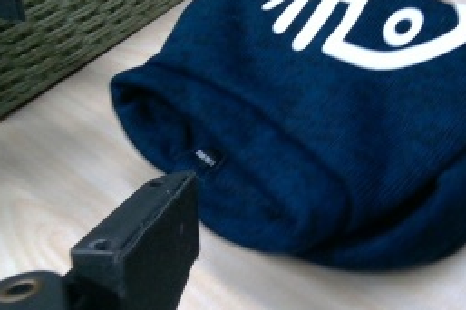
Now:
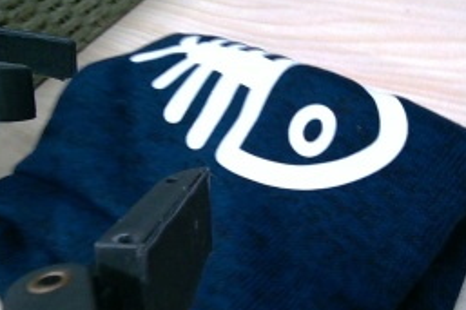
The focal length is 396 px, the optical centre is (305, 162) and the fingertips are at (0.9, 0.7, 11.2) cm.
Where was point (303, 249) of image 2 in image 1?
[398, 104]
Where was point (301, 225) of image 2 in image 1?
[395, 89]
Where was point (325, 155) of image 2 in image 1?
[414, 41]
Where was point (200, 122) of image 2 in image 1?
[304, 30]
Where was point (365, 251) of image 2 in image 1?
[450, 95]
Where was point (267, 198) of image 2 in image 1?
[366, 74]
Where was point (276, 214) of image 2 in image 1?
[374, 83]
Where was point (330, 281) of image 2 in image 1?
[423, 118]
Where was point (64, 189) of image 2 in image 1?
[191, 75]
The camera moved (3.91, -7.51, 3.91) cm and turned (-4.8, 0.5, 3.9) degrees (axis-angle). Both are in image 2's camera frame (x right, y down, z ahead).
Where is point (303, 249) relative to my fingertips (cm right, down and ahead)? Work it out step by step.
Same point in image 1: (398, 104)
Lens distortion: small
With the camera's turn undone = (398, 104) rotated by (4.8, -0.5, -3.9) degrees = (391, 64)
Parallax in y = 64 − 249 = -185 px
Pixels from centre = 64 − 162 = -98 px
Depth = (focal length × move down − pixels from centre × move ahead) ÷ parallax = (396 × (-7.51) − (-98) × 3.91) ÷ (-185) = (-2973.96 − (-383.18)) ÷ (-185) = -2590.78 ÷ (-185) = 14.0 cm
Right of the camera = (x − centre x) × depth ÷ focal length = (303 − 305) × 14.0 ÷ 396 = -0.1 cm
Down from the camera = (y − centre y) × depth ÷ focal length = (249 − 162) × 14.0 ÷ 396 = 3.1 cm
Offset = (right, down, depth) − fingertips = (-0.1, 3.1, 14.0) − (0.9, 0.7, 11.2) = (-1.0, 2.4, 2.8) cm
Between the fingers? no
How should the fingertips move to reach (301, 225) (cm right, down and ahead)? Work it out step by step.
Same point in image 1: (395, 89)
Lens distortion: small
With the camera's turn undone = (395, 89) rotated by (4.8, -0.5, -3.9) degrees = (387, 48)
Parallax in y = 48 − 225 = -177 px
Pixels from centre = 48 − 162 = -114 px
Depth = (focal length × move down − pixels from centre × move ahead) ÷ parallax = (396 × (-7.51) − (-114) × 3.91) ÷ (-177) = (-2973.96 − (-445.74)) ÷ (-177) = -2528.22 ÷ (-177) = 14.3 cm
Right of the camera = (x − centre x) × depth ÷ focal length = (301 − 305) × 14.3 ÷ 396 = -0.1 cm
Down from the camera = (y − centre y) × depth ÷ focal length = (225 − 162) × 14.3 ÷ 396 = 2.3 cm
Offset = (right, down, depth) − fingertips = (-0.1, 2.3, 14.3) − (0.9, 0.7, 11.2) = (-1.0, 1.6, 3.1) cm
Between the fingers? no
